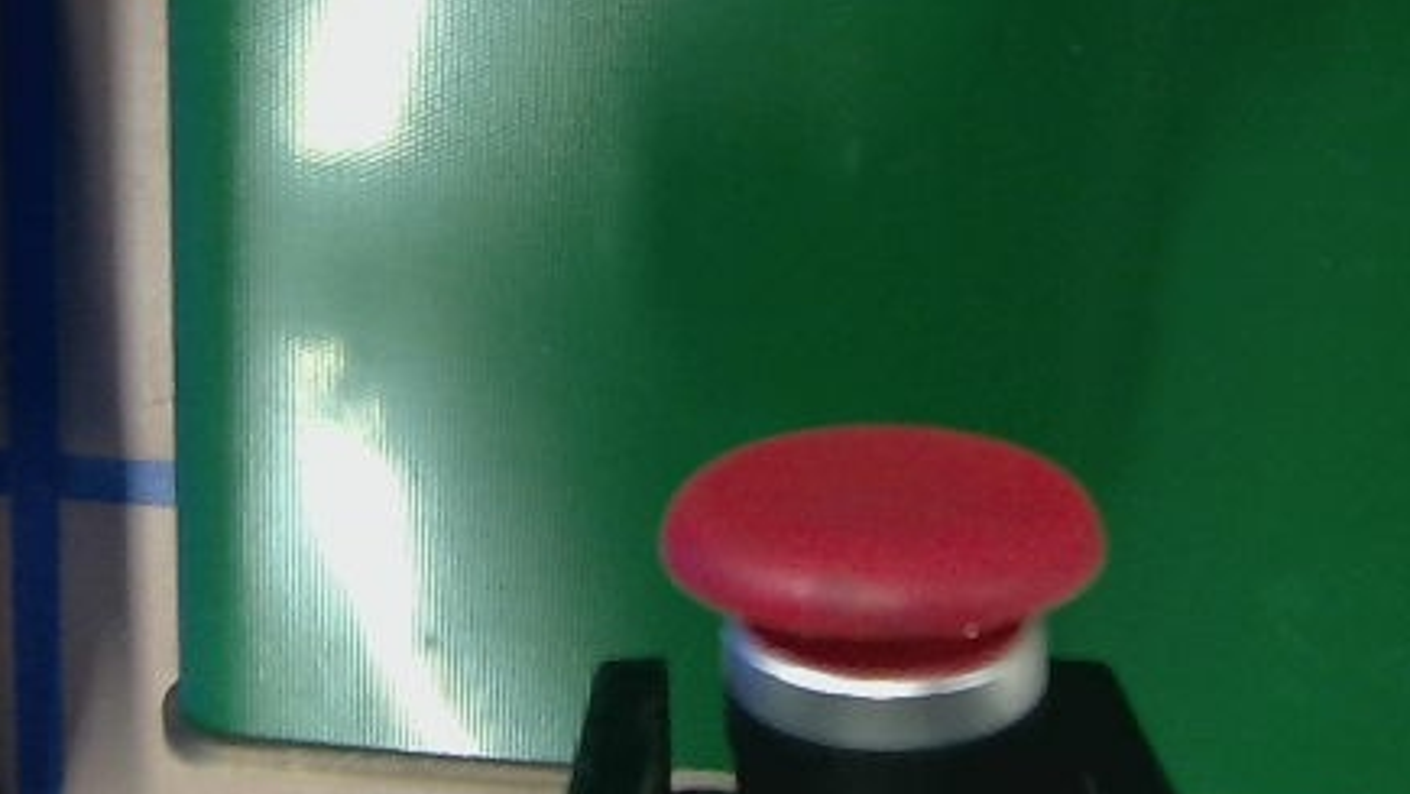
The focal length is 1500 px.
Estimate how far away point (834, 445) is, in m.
0.161
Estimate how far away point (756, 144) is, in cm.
22.0
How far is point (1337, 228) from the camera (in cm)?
22.5
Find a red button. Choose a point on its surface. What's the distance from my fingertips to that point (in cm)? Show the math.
Where the fingertips would meet: pixel (873, 746), depth ≈ 16.0 cm
Red button: pixel (873, 549), depth ≈ 13.9 cm
Ahead = object depth − fingertip depth = 13.9 − 16.0 = -2.1 cm
Right of the fingertips ≈ -0.2 cm
Down from the fingertips ≈ -2.6 cm
Total distance = √(ahead² + right² + down²) = √((-2.1)² + (-0.2)² + (-2.6)²) = 3.3 cm
